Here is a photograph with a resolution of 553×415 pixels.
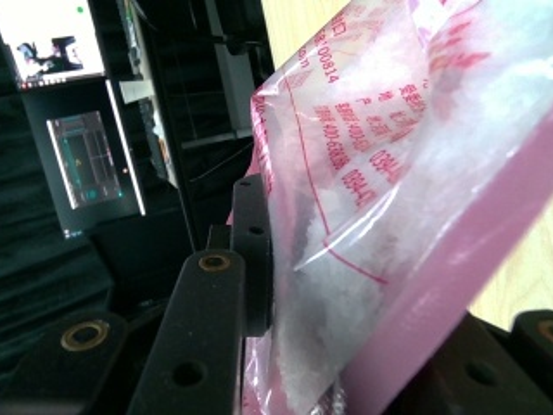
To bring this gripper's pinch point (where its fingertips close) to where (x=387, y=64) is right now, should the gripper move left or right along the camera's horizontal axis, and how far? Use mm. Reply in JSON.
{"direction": "right", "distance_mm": 30}

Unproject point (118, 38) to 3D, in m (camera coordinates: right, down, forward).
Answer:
(-0.723, -0.769, 1.673)

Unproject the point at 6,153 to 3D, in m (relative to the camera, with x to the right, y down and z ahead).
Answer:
(-1.492, -0.300, 1.986)

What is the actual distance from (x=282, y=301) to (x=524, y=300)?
0.812ft

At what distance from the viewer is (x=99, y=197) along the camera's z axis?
5.841ft

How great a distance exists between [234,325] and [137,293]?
234.1cm

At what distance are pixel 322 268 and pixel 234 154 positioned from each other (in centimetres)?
184.4

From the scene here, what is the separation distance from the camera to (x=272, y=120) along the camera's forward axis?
0.123 metres

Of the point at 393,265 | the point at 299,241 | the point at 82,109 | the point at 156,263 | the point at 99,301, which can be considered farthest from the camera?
the point at 99,301

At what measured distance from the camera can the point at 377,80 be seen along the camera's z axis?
0.100 meters

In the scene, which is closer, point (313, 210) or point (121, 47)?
point (313, 210)

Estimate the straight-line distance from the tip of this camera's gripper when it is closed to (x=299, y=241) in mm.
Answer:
27

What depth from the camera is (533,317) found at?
2.59 inches

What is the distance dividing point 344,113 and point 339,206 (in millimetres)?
31

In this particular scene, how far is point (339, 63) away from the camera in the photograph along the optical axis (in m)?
0.114

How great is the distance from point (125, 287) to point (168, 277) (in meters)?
0.266

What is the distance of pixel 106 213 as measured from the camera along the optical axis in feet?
5.945

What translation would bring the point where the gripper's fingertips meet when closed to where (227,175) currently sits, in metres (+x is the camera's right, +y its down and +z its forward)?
(-0.253, -0.158, 1.799)

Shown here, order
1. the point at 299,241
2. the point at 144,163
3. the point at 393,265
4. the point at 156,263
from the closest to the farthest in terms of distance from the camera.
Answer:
1. the point at 393,265
2. the point at 299,241
3. the point at 144,163
4. the point at 156,263

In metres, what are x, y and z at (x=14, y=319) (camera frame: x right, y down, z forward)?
(-1.568, 0.668, 2.157)

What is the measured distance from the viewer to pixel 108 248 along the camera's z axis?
2043 mm

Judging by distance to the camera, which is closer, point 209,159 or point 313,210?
point 313,210

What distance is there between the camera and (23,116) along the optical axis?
1.979 metres

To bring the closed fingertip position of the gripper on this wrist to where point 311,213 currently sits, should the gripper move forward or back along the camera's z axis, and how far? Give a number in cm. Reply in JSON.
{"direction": "back", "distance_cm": 2.3}

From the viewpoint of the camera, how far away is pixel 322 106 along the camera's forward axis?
4.18 inches

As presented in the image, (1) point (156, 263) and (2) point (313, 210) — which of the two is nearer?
(2) point (313, 210)
